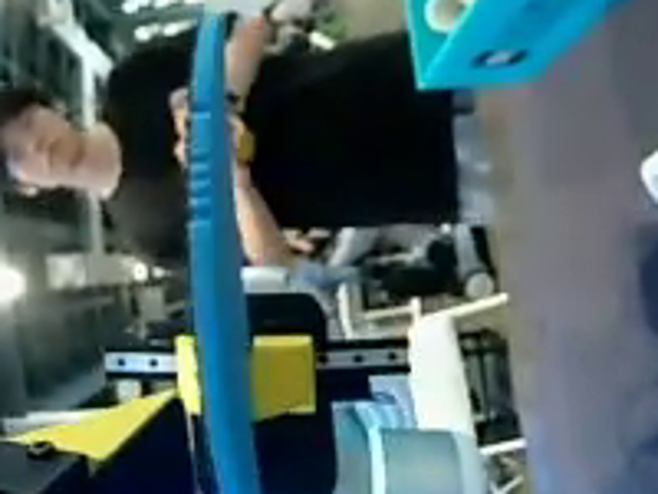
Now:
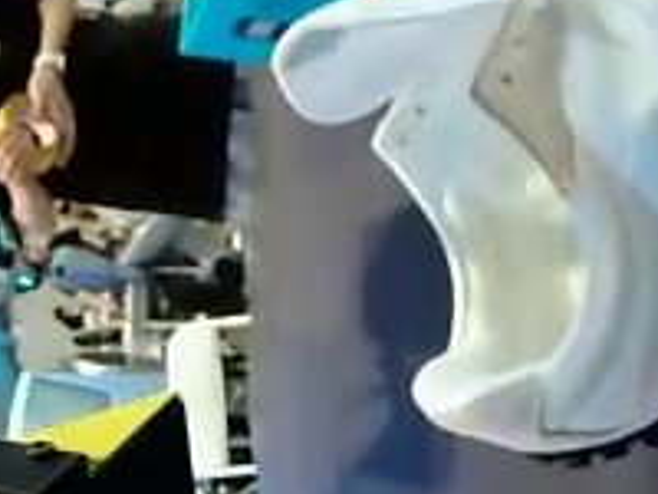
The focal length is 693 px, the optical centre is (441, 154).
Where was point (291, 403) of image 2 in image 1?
[564, 393]
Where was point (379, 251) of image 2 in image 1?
[654, 254]
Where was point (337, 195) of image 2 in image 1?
[598, 204]
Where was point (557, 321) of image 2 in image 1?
out of view
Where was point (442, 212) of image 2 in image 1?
out of view
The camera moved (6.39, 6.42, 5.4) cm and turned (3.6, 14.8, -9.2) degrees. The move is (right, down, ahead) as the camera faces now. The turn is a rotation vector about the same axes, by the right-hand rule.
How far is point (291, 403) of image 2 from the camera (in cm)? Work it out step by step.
In image 1: (564, 393)
Lens distortion: too large to triangulate
Depth by eye ≈ 75.4 cm
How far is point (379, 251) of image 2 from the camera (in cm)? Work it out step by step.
In image 1: (654, 254)
Lens distortion: too large to triangulate
Depth by eye ≈ 54.6 cm
